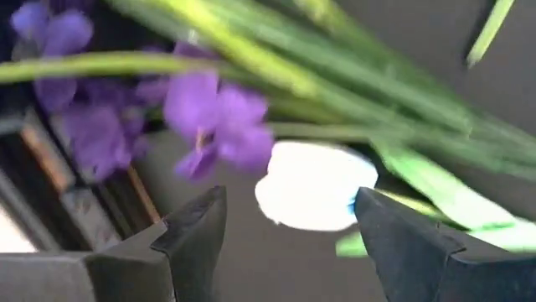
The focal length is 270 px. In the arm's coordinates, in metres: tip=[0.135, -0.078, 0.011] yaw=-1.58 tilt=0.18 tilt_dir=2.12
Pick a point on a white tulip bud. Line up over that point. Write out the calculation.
White tulip bud: at (312, 186)
Spot straight below the gripper: (295, 200)
Offset right in the picture ≈ 0.006 m
Offset up in the picture ≈ 0.012 m
Picture right, in the arm's axes = (cos(yaw), sin(yaw)) = (cos(-1.58), sin(-1.58)) = (-0.009, -1.000)
Picture up, in the arm's axes = (-sin(yaw), cos(yaw)) = (1.000, -0.009)
Move = offset right × picture right + offset up × picture up = 0.006 × (-0.009, -1.000) + 0.012 × (1.000, -0.009) = (0.012, -0.006) m
Target = tip + move = (0.135, -0.078) + (0.012, -0.006) = (0.147, -0.084) m
Distance to move = √(0.012² + (-0.006)²) = 0.013 m
Lined up before moving (within 0.02 m)? 0.013 < 0.02, so yes
